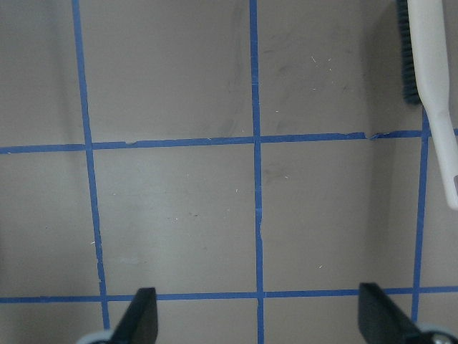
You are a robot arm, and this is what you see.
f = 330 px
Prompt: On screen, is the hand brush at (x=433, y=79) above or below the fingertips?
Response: Above

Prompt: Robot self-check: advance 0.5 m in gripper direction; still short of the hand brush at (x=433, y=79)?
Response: No

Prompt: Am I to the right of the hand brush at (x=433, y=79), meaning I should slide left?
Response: No

